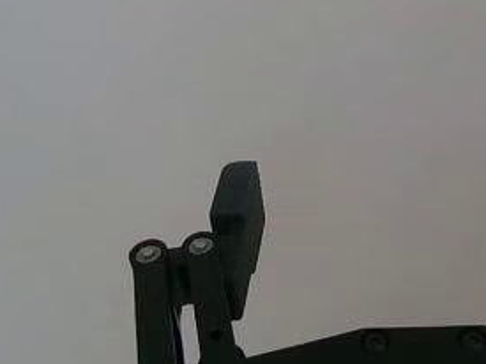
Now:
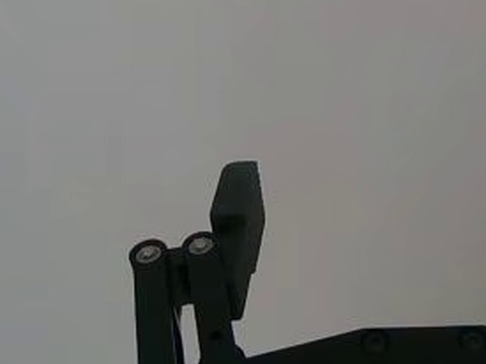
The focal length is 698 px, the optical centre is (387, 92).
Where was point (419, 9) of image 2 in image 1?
[168, 34]
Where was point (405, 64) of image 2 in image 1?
[155, 92]
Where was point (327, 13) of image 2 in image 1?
[65, 37]
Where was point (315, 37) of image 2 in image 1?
[51, 64]
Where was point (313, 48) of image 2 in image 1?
[50, 76]
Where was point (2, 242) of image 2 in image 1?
out of view
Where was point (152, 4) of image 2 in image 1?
out of view
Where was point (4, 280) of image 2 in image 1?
out of view
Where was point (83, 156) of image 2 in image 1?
out of view
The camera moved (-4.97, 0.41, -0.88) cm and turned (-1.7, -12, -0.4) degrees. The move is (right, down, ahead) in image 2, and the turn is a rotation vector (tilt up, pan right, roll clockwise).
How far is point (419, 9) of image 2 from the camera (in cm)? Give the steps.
In image 1: (168, 34)
Lens distortion: small
Without the rotation = (168, 34) rotated by (1.7, 12, 0.4) degrees = (321, 15)
Shift in x = 321 - 419 = -98 px
Pixels from centre = 321 - 387 = -66 px
Depth = (focal length * move right - pixels from centre * move ahead) / shift = (698 * (-4.97) - (-66) * (-0.88)) / (-98) = (-3469.06 - 58.08) / (-98) = -3527.14 / (-98) = 36.0 cm
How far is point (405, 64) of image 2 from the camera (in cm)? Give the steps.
In image 1: (155, 92)
Lens distortion: small
Without the rotation = (155, 92) rotated by (1.7, 12, 0.4) degrees = (309, 71)
Shift in x = 309 - 405 = -96 px
Pixels from centre = 309 - 387 = -78 px
Depth = (focal length * move right - pixels from centre * move ahead) / shift = (698 * (-4.97) - (-78) * (-0.88)) / (-96) = (-3469.06 - 68.64) / (-96) = -3537.7 / (-96) = 36.9 cm
